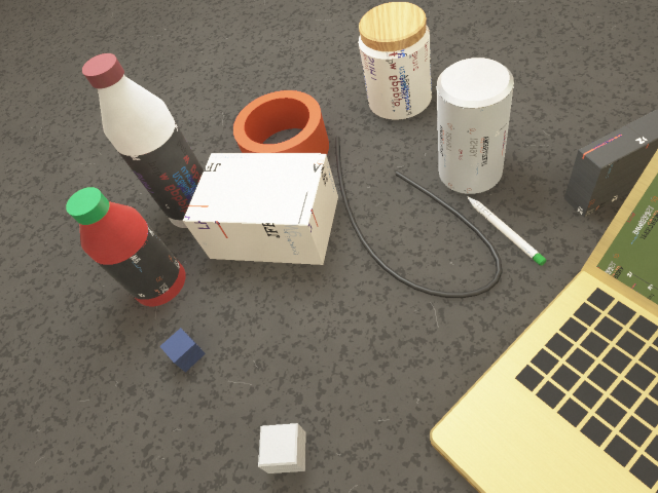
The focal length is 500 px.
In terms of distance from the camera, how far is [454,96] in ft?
1.402

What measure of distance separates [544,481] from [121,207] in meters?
0.401

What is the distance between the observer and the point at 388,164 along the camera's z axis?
56.3 cm

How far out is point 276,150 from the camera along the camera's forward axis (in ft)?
1.774

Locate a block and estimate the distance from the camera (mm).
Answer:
(282,448), 381 mm

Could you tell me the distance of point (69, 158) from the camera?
2.228 feet

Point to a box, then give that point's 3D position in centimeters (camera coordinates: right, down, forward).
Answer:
[615, 162], at (24.6, -7.2, 42.3)

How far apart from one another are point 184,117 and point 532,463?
0.575 m

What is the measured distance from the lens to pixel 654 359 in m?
0.378

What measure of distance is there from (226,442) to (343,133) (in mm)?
367

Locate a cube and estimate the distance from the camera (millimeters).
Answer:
[182, 350], 453 millimeters

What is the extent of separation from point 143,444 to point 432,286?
0.949ft

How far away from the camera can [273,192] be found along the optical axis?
47.9cm

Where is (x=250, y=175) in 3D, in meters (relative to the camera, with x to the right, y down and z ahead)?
(-0.077, -0.071, 0.498)

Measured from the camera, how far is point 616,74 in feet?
1.881

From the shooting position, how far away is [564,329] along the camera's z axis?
405 millimetres

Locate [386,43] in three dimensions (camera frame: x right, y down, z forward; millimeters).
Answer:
(59, -209, 515)
